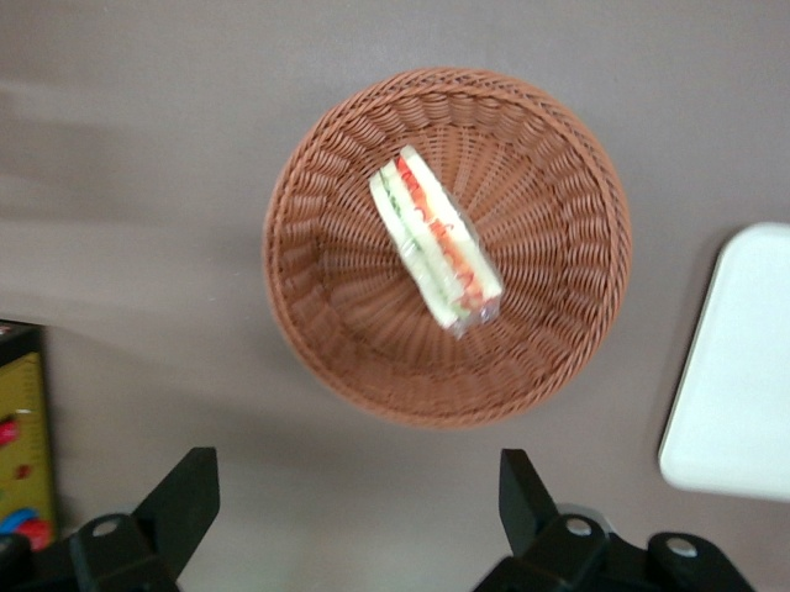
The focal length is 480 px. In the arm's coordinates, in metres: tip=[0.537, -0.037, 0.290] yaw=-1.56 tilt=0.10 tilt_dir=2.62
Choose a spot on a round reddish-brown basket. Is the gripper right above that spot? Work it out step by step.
Round reddish-brown basket: pixel (310, 284)
Going straight down, the gripper lands at: (399, 282)
Offset right in the image ~ -0.079 m
Offset up in the image ~ 0.000 m
Image right, in the arm's axes = (cos(yaw), sin(yaw)) = (cos(-1.56), sin(-1.56)) = (0.011, -1.000)
Image up, in the arm's axes = (-sin(yaw), cos(yaw)) = (1.000, 0.011)
Move = offset right * image right + offset up * image up = -0.079 * (0.011, -1.000) + 0.000 * (1.000, 0.011) = (-0.001, 0.079) m
New position = tip + move = (0.537, -0.037) + (-0.001, 0.079) = (0.536, 0.042) m
Length of the move = sqrt((-0.001)**2 + 0.079**2) = 0.079 m
Lined up (within 0.02 m)? 0.079 >= 0.02, so no
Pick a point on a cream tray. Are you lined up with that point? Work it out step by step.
Cream tray: pixel (736, 371)
Going straight down, the gripper lands at: (399, 282)
Offset right in the image ~ 0.319 m
Offset up in the image ~ -0.089 m
Image right, in the arm's axes = (cos(yaw), sin(yaw)) = (cos(-1.56), sin(-1.56)) = (0.011, -1.000)
Image up, in the arm's axes = (-sin(yaw), cos(yaw)) = (1.000, 0.011)
Move = offset right * image right + offset up * image up = 0.319 * (0.011, -1.000) + (-0.089) * (1.000, 0.011) = (-0.085, -0.320) m
New position = tip + move = (0.537, -0.037) + (-0.085, -0.320) = (0.452, -0.357) m
Length of the move = sqrt((-0.085)**2 + (-0.320)**2) = 0.331 m
Lined up (within 0.02 m)? 0.331 >= 0.02, so no
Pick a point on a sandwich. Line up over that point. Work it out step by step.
Sandwich: pixel (435, 252)
Going straight down, the gripper lands at: (399, 282)
Offset right in the image ~ 0.028 m
Offset up in the image ~ 0.041 m
Image right, in the arm's axes = (cos(yaw), sin(yaw)) = (cos(-1.56), sin(-1.56)) = (0.011, -1.000)
Image up, in the arm's axes = (-sin(yaw), cos(yaw)) = (1.000, 0.011)
Move = offset right * image right + offset up * image up = 0.028 * (0.011, -1.000) + 0.041 * (1.000, 0.011) = (0.041, -0.028) m
New position = tip + move = (0.537, -0.037) + (0.041, -0.028) = (0.578, -0.065) m
Length of the move = sqrt(0.041**2 + (-0.028)**2) = 0.050 m
Lined up to begin with (within 0.02 m)? 0.050 >= 0.02, so no
